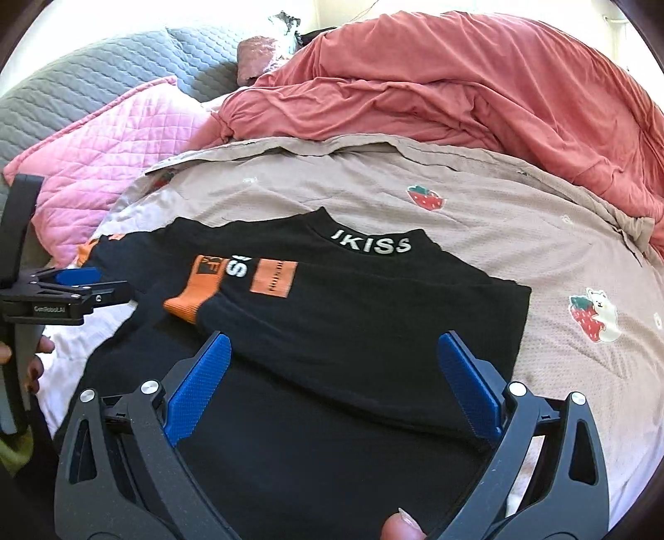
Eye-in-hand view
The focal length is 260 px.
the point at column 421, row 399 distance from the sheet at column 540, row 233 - 31.1 centimeters
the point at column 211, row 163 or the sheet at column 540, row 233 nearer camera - The sheet at column 540, row 233
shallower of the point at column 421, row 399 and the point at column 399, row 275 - The point at column 421, row 399
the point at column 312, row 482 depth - 12.7 centimeters
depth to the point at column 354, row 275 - 26.2 centimeters
